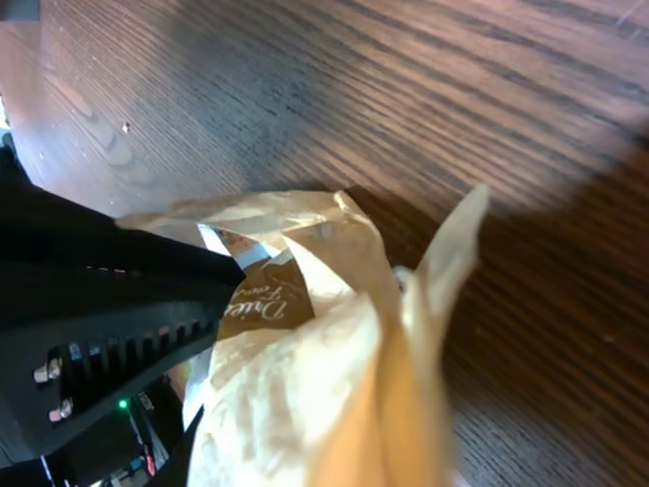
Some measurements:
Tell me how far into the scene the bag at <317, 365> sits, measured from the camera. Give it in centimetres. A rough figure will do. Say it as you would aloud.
Eight centimetres.
